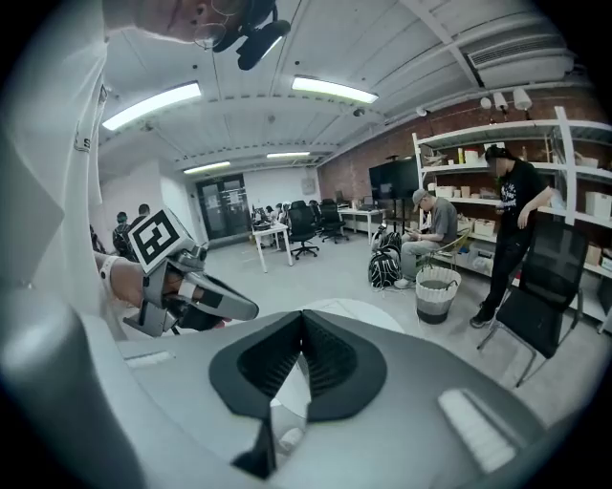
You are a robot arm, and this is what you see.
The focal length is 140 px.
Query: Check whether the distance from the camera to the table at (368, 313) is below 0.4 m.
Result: no
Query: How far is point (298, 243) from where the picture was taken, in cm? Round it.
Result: 410 cm
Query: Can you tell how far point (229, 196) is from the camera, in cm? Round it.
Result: 475 cm
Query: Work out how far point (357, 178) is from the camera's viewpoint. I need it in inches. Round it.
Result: 151 in
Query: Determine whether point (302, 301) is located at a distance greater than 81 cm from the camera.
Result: yes
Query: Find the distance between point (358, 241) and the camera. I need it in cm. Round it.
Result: 357 cm
